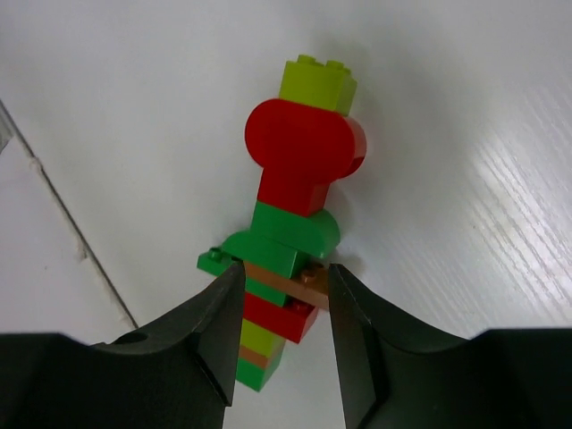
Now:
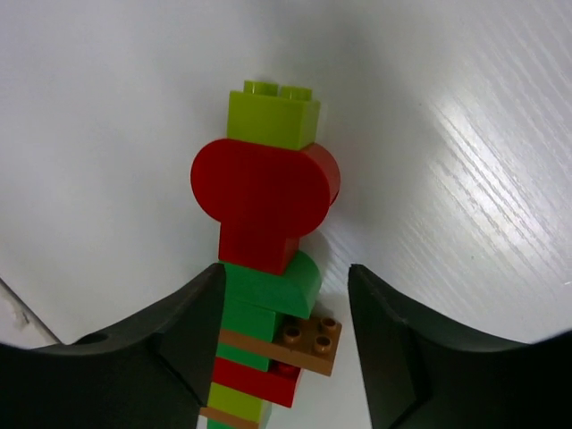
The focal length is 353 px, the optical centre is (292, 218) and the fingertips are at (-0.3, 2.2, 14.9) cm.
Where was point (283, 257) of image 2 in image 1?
[311, 201]
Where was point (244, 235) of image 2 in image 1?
[281, 179]
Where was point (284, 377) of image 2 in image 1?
[296, 314]
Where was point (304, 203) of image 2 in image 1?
[333, 154]
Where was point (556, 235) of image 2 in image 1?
[549, 211]
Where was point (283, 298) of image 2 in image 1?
[305, 238]
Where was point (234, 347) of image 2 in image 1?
[259, 282]
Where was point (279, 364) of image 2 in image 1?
[294, 300]
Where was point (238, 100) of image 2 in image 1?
[291, 68]
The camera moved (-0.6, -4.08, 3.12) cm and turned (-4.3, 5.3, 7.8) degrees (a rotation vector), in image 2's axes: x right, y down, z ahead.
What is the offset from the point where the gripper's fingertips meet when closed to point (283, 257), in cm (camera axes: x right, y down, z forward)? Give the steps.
Match in image 1: (311, 201)
Lens distortion: small
Without the rotation = (311, 201) rotated by (4.3, -5.3, -7.8) degrees = (274, 174)
Disparity in y = 174 − 257 = -83 px
Pixels from centre = 174 − 218 = -44 px
Depth = (focal length × move down − pixels from centre × move ahead) / disparity = (353 × (-4.08) − (-44) × 3.12) / (-83) = (-1440.24 − (-137.28)) / (-83) = -1302.96 / (-83) = 15.7 cm
Right of the camera = (x − centre x) × depth / focal length = (283 − 292) × 15.7 / 353 = -0.4 cm
Down from the camera = (y − centre y) × depth / focal length = (257 − 218) × 15.7 / 353 = 1.7 cm
Offset = (right, down, depth) − fingertips = (-0.4, 1.7, 15.7) − (-0.3, 2.2, 14.9) = (-0.1, -0.5, 0.8) cm
Between the fingers? maybe
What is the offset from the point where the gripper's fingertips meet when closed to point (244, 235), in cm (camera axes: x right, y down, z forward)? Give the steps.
Match in image 1: (281, 179)
Lens distortion: small
Without the rotation = (281, 179) rotated by (4.3, -5.3, -7.8) degrees = (241, 156)
Disparity in y = 156 − 235 = -79 px
Pixels from centre = 156 − 218 = -62 px
Depth = (focal length × move down − pixels from centre × move ahead) / disparity = (353 × (-4.08) − (-62) × 3.12) / (-79) = (-1440.24 − (-193.44)) / (-79) = -1246.8 / (-79) = 15.8 cm
Right of the camera = (x − centre x) × depth / focal length = (244 − 292) × 15.8 / 353 = -2.1 cm
Down from the camera = (y − centre y) × depth / focal length = (235 − 218) × 15.8 / 353 = 0.8 cm
Offset = (right, down, depth) − fingertips = (-2.1, 0.8, 15.8) − (-0.3, 2.2, 14.9) = (-1.8, -1.4, 0.9) cm
Between the fingers? no
